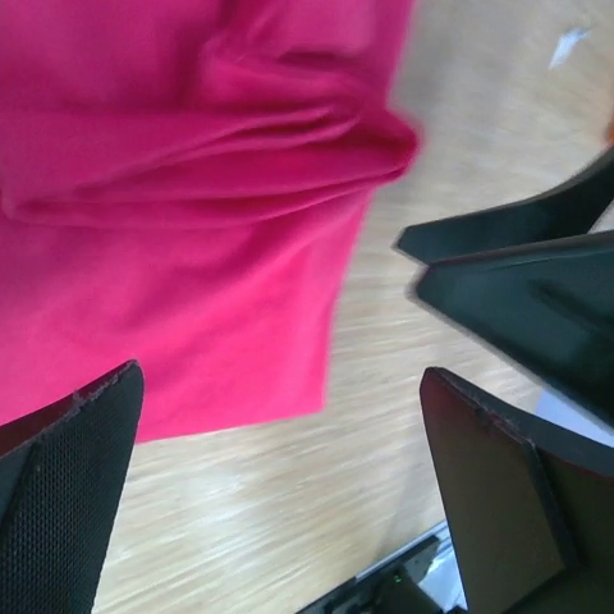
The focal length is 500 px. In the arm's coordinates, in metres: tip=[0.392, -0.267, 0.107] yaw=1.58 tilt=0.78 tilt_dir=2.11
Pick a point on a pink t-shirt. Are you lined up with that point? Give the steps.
Pink t-shirt: pixel (177, 159)
Where the gripper would land if lowered vertically: (164, 285)
Gap right in the picture ≈ 0.008 m
Gap up in the picture ≈ 0.049 m
Picture right, in the arm's axes = (cos(yaw), sin(yaw)) = (cos(1.58), sin(1.58)) = (-0.009, 1.000)
Picture up, in the arm's axes = (-sin(yaw), cos(yaw)) = (-1.000, -0.009)
Move = gap right · picture right + gap up · picture up = 0.008 · (-0.009, 1.000) + 0.049 · (-1.000, -0.009) = (-0.049, 0.008) m
New position = tip + move = (0.392, -0.267) + (-0.049, 0.008) = (0.343, -0.259) m
Length of the move = √((-0.049)² + 0.008²) = 0.050 m
Lined up (within 0.02 m)? 0.050 ≥ 0.02, so no
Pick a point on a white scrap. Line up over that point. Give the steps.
White scrap: pixel (574, 35)
Where the gripper would land if lowered vertically: (164, 285)
Gap right in the picture ≈ 0.344 m
Gap up in the picture ≈ 0.087 m
Picture right, in the arm's axes = (cos(yaw), sin(yaw)) = (cos(1.58), sin(1.58)) = (-0.009, 1.000)
Picture up, in the arm's axes = (-sin(yaw), cos(yaw)) = (-1.000, -0.009)
Move = gap right · picture right + gap up · picture up = 0.344 · (-0.009, 1.000) + 0.087 · (-1.000, -0.009) = (-0.090, 0.343) m
New position = tip + move = (0.392, -0.267) + (-0.090, 0.343) = (0.302, 0.076) m
Length of the move = √((-0.090)² + 0.343²) = 0.355 m
Lined up to begin with (within 0.02 m)? 0.355 ≥ 0.02, so no
